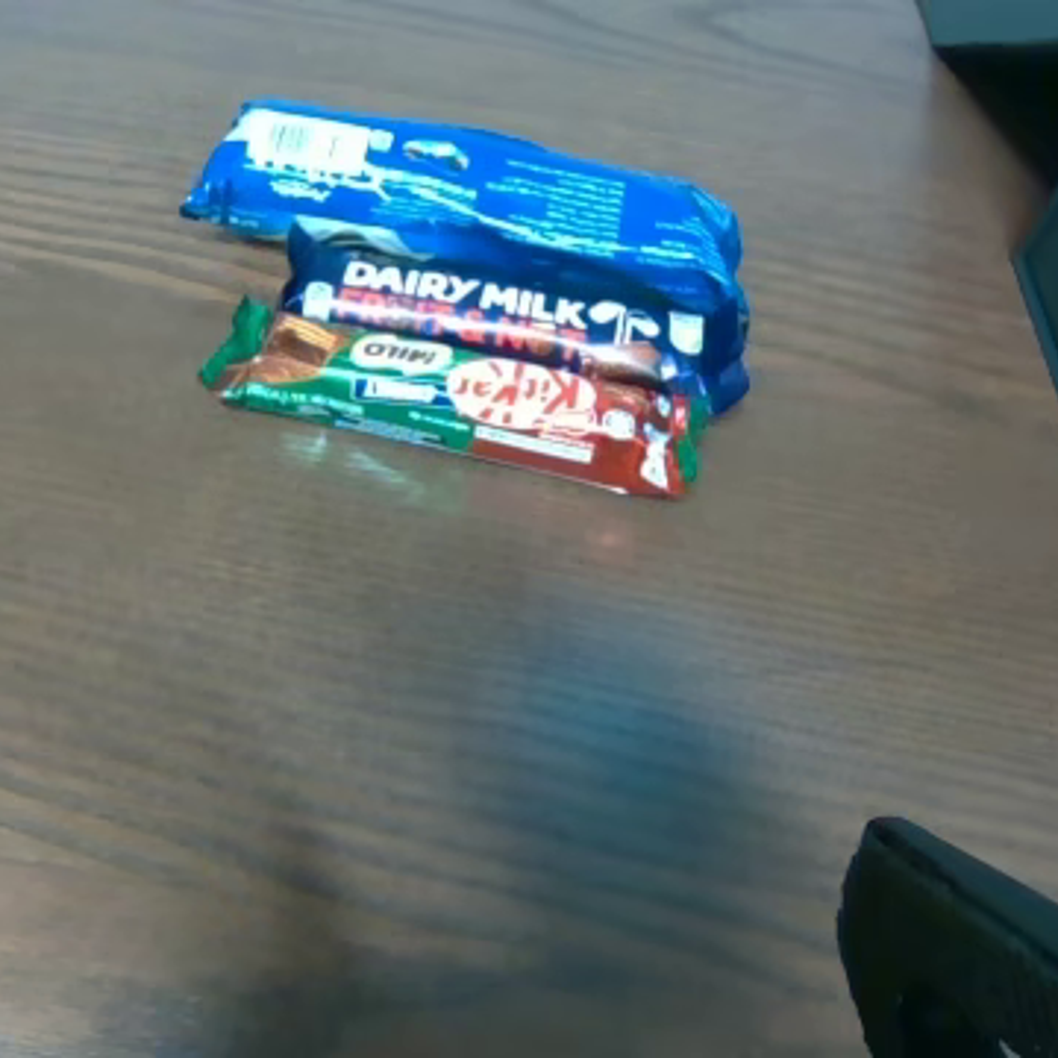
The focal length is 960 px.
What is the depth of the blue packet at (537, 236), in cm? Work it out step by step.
Real size ≈ 16.5 cm
Edges: (237, 126), (744, 312)
Apparent size = √((744 - 237)² + (312 - 126)²) = 540 px
Depth = focal length × real size / apparent size = 960 × 16.5 / 540 = 29.3 cm
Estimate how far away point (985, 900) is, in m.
0.07
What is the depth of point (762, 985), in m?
0.19
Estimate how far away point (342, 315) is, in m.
0.28
